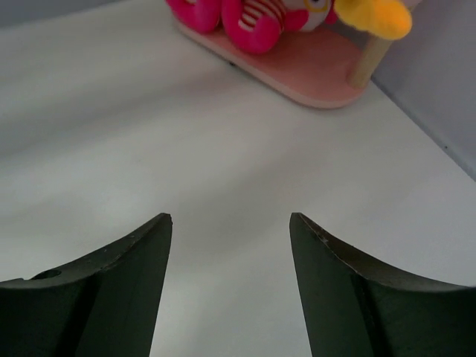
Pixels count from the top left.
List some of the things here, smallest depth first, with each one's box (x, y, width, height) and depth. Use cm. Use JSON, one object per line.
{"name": "yellow plush toy", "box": [334, 0, 78, 40], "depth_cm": 26.1}
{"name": "pink plush toy", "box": [222, 0, 115, 54], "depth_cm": 43.9}
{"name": "pink wooden stand", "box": [177, 22, 190, 87], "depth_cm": 48.0}

